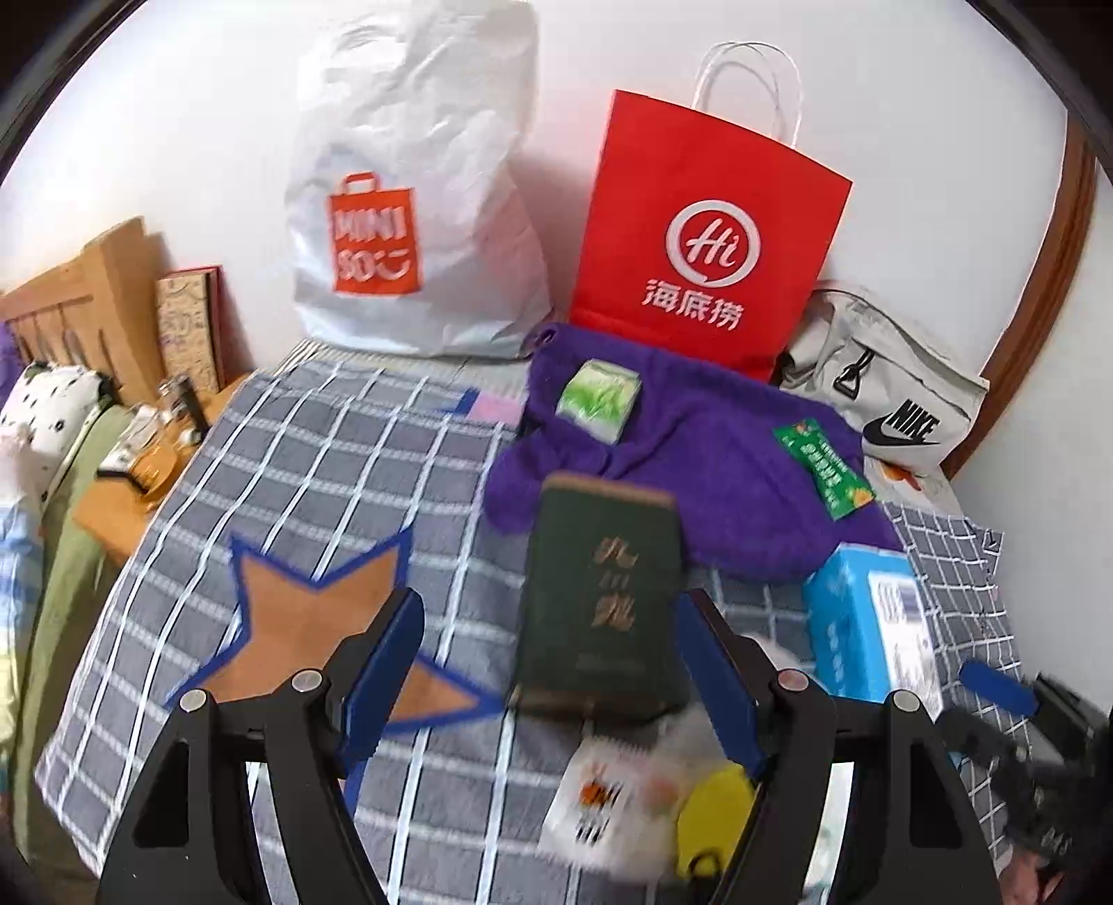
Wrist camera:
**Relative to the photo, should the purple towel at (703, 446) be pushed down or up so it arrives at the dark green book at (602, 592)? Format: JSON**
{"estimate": "down"}

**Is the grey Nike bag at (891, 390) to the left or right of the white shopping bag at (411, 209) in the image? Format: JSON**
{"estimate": "right"}

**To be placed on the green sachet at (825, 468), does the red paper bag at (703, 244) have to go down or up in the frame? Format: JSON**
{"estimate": "down"}

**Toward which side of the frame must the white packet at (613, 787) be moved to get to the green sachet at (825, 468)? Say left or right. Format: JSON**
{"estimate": "right"}

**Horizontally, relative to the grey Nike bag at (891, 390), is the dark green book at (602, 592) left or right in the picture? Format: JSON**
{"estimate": "left"}

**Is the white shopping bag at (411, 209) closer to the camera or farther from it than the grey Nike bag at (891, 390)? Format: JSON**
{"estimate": "closer"}

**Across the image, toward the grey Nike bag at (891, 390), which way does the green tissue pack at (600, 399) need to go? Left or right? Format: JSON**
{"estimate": "right"}

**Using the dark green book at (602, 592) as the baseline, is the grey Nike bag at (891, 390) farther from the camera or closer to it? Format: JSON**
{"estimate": "farther"}

